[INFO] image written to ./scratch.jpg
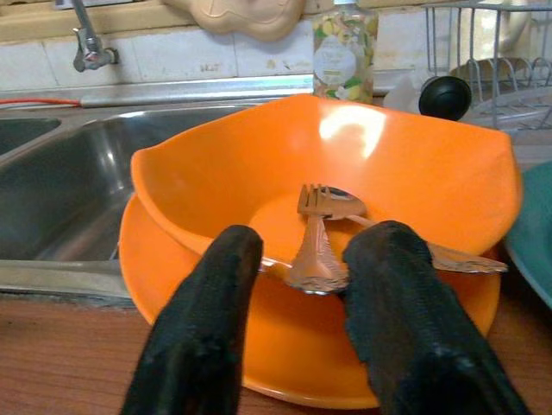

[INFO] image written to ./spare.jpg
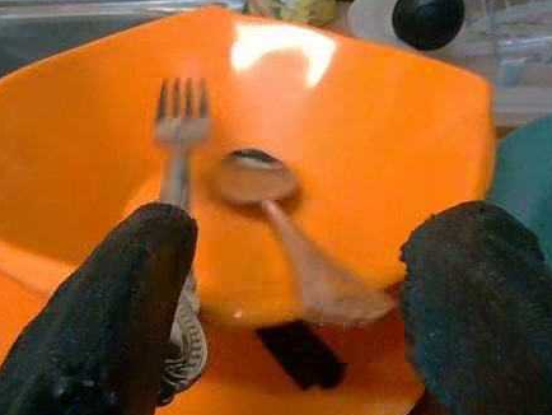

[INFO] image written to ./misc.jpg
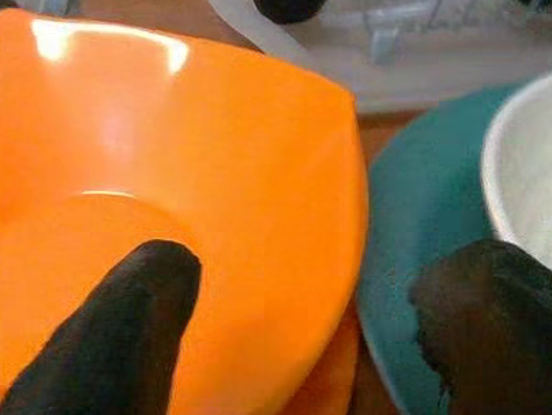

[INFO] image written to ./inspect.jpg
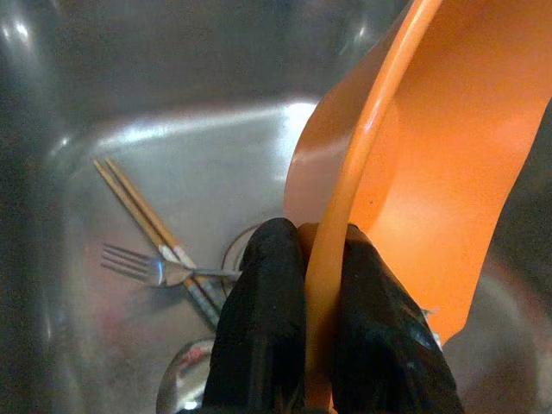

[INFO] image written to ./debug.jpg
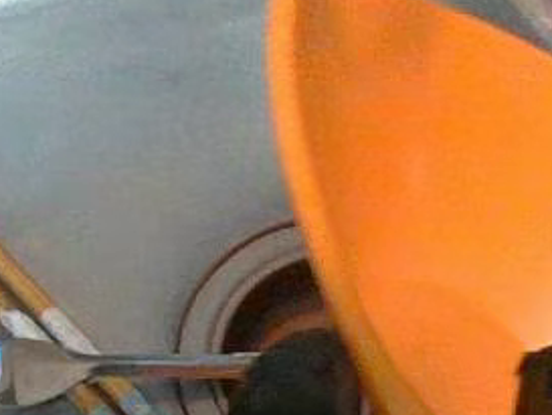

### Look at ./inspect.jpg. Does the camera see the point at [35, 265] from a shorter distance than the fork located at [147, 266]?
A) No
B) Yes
B) Yes

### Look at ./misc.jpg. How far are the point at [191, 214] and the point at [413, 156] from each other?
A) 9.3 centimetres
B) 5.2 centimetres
A) 9.3 centimetres

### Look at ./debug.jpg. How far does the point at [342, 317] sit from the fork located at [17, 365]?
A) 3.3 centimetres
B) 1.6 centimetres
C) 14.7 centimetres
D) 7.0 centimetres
C) 14.7 centimetres

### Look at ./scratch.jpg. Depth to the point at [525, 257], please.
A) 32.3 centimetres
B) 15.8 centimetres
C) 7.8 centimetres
B) 15.8 centimetres

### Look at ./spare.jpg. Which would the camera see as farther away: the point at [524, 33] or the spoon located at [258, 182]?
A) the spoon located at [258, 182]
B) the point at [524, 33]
B) the point at [524, 33]

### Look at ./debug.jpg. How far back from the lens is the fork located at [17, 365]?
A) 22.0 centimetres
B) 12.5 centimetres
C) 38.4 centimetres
A) 22.0 centimetres

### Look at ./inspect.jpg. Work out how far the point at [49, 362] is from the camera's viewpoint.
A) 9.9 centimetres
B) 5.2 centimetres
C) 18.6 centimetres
C) 18.6 centimetres

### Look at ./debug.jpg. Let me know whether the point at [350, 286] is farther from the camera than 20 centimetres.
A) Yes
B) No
B) No

